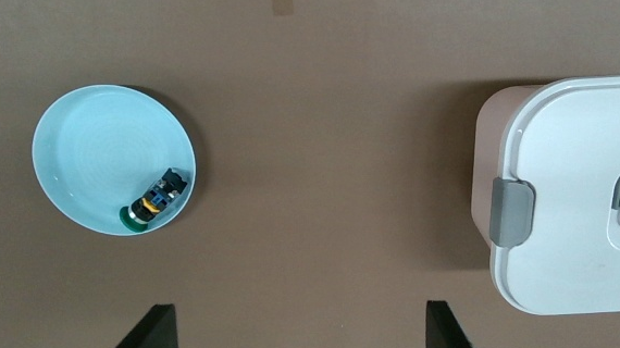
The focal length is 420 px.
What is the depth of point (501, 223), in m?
0.387
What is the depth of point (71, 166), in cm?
50.9
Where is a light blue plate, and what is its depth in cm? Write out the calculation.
Pixel: (106, 140)
Edges: (55, 101), (172, 218)
Size in the image = sqrt((172 - 55)**2 + (218 - 101)**2) = 165 px
Real size ~ 18.7 cm
Depth = focal length * real size / size in the image = 420 * 18.7 / 165 = 47.6 cm
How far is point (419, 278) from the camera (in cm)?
57.8
